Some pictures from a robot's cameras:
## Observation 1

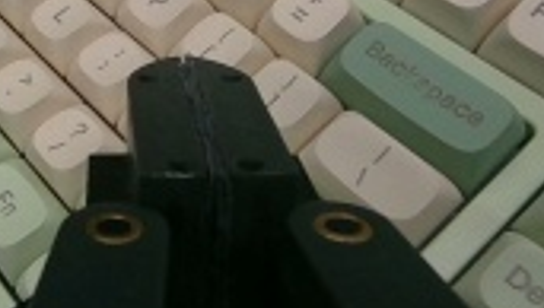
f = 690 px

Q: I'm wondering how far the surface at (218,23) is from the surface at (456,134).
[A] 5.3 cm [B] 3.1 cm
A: [A]
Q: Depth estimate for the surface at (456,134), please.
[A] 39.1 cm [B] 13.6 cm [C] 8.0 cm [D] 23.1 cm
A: [B]
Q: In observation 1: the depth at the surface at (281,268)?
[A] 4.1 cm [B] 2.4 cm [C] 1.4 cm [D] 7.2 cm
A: [D]
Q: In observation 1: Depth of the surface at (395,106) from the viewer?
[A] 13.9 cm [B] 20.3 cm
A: [A]
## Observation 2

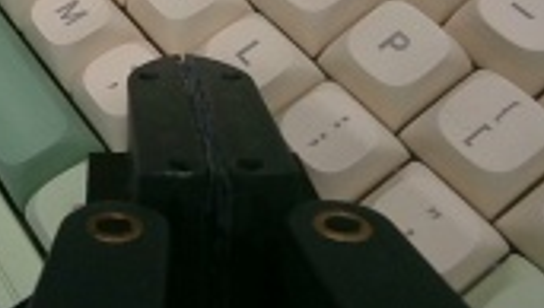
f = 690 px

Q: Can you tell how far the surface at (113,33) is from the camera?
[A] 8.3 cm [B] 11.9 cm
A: [B]
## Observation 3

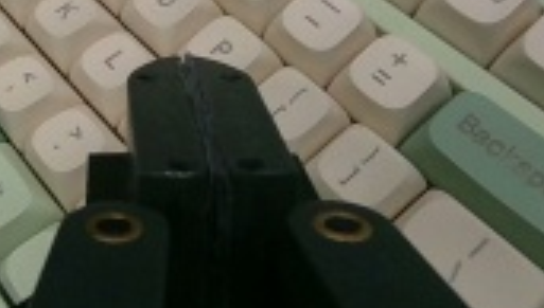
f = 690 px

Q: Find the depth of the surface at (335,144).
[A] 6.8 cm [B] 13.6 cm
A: [B]
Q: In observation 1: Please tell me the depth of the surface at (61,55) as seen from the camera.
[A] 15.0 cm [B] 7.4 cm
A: [A]
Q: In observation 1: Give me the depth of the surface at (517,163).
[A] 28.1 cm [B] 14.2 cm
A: [B]
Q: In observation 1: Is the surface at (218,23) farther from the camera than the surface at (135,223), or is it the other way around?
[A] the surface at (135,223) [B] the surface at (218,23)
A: [B]
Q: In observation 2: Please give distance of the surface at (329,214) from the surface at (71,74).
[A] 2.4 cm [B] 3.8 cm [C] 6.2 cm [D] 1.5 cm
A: [C]
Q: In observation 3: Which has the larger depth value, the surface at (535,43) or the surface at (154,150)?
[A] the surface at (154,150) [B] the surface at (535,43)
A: [B]
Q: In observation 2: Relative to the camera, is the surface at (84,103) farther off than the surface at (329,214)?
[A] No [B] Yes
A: [B]
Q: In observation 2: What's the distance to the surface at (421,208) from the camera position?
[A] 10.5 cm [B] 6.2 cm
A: [A]
